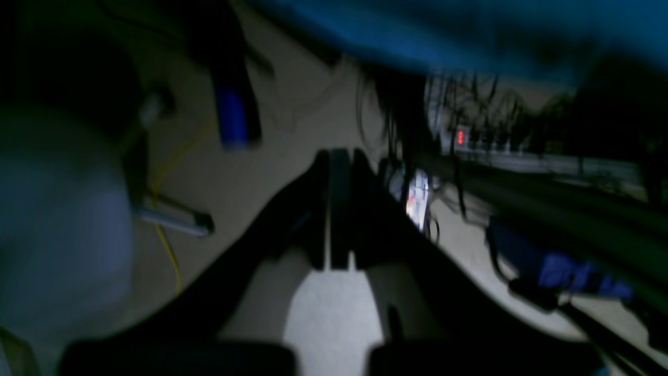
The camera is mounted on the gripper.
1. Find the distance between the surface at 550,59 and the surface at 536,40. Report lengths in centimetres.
1.8 centimetres
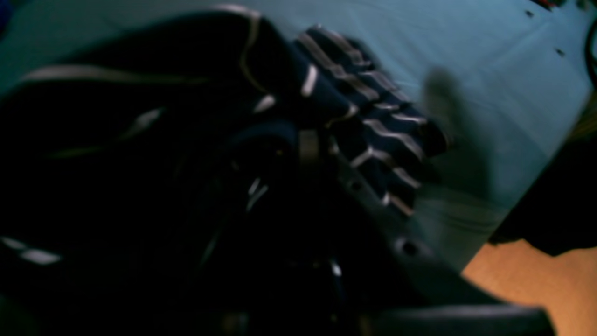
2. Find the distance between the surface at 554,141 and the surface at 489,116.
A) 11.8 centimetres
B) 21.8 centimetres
A) 11.8 centimetres
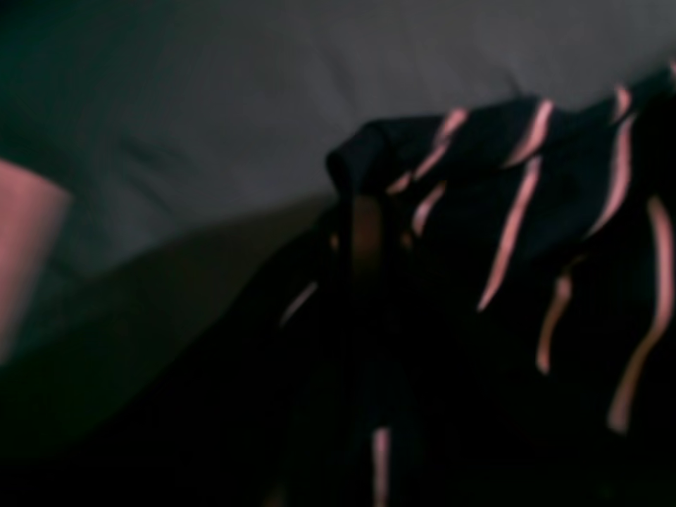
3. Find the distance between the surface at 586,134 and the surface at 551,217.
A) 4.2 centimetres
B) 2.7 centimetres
A) 4.2 centimetres
